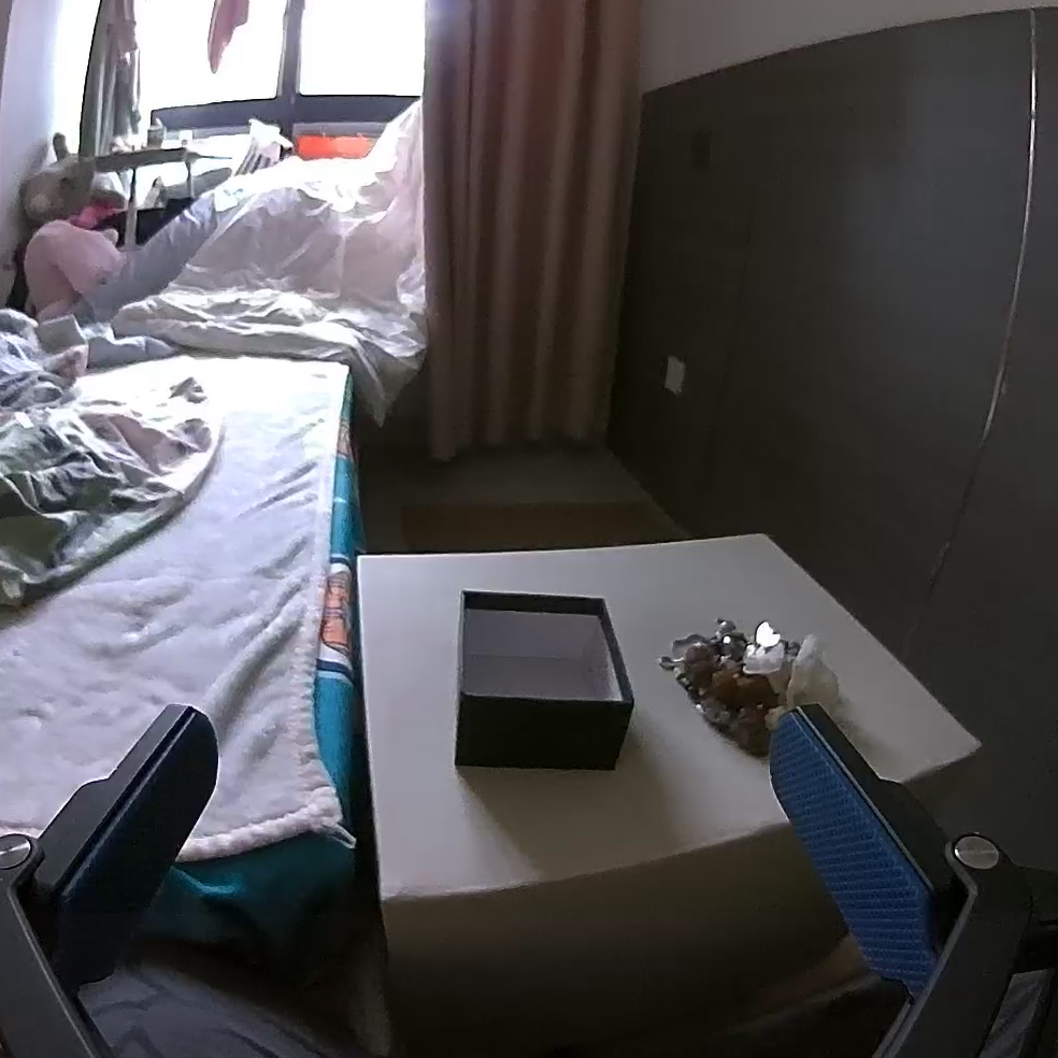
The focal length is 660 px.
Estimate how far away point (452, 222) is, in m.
1.611
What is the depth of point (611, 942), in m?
0.351
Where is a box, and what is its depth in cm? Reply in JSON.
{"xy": [547, 698], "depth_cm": 36.2}
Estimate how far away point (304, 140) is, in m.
2.333
